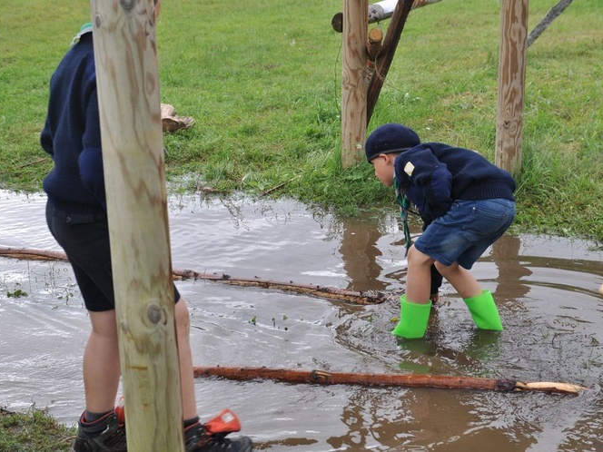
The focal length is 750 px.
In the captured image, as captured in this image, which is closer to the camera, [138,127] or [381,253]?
[138,127]

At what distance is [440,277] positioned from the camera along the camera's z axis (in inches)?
178

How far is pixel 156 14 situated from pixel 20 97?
8838mm

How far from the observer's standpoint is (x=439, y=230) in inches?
155

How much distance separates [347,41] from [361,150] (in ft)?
3.15

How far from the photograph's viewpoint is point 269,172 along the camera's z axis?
23.7ft

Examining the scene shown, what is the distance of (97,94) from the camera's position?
2.31m

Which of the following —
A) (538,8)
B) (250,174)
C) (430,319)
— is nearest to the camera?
(430,319)

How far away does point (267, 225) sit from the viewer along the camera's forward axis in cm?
617

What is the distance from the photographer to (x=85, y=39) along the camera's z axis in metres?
2.70

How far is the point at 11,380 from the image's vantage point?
3815mm

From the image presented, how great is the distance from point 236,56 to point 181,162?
17.1ft

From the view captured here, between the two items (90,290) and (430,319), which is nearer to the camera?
(90,290)

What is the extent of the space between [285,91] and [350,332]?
245 inches

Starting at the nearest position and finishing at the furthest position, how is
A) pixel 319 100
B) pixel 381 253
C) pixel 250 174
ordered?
pixel 381 253
pixel 250 174
pixel 319 100

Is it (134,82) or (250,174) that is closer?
(134,82)

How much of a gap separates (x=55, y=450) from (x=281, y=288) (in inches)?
82.5

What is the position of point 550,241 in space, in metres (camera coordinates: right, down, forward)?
(1.85, 0.12, 5.64)

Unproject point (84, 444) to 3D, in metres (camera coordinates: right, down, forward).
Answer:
(-0.86, 0.87, 3.00)

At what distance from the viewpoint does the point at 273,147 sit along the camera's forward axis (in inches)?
311

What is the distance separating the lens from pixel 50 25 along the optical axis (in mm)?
16189

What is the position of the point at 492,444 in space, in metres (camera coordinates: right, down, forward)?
(0.81, 0.92, 3.19)

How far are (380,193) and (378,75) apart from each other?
3.35ft
